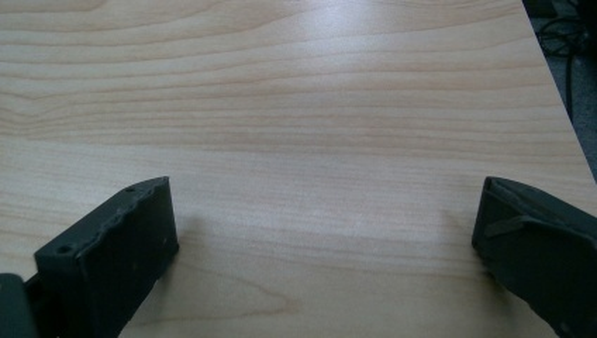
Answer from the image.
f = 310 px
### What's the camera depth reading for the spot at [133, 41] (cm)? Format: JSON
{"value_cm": 13.6}

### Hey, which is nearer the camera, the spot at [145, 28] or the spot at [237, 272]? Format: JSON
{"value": "spot at [237, 272]"}

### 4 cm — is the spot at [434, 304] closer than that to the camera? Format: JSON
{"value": false}

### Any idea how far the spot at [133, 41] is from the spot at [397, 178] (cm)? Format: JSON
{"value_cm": 12.8}

